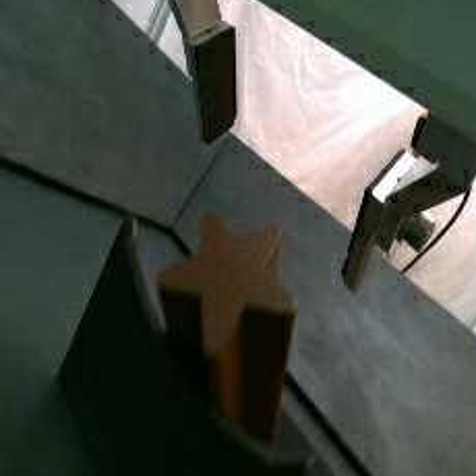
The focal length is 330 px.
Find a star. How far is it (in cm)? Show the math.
Location: (226, 311)
Endpoints: (166, 314), (291, 335)
Size in pixels = sqrt((291 - 166)^2 + (335 - 314)^2) = 127 px
Real size: about 4.9 cm
Distance from the camera = focal length * real size / size in pixels = 330 * 4.9 / 127 = 12.7 cm
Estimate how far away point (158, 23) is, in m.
0.876
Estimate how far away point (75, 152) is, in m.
0.348
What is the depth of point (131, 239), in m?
0.157
